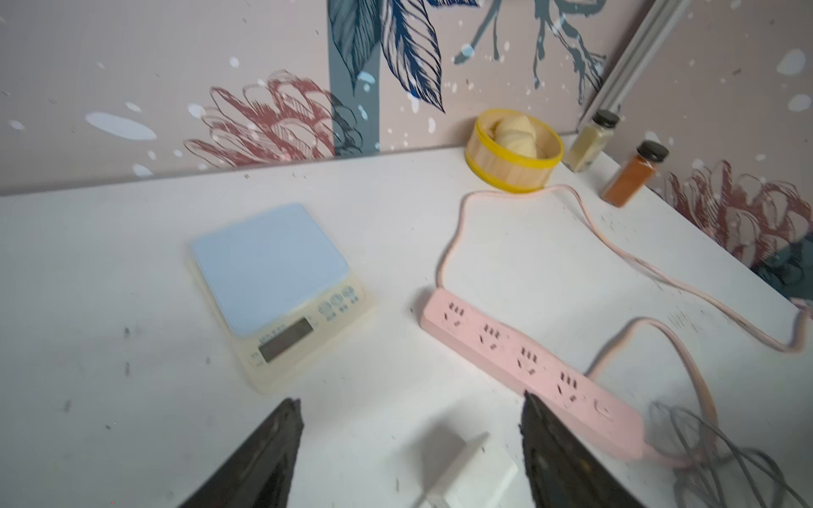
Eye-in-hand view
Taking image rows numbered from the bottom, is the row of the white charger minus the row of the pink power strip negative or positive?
Negative
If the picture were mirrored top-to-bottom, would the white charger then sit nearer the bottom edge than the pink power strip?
No
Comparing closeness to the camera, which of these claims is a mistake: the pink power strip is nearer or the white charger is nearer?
The pink power strip is nearer
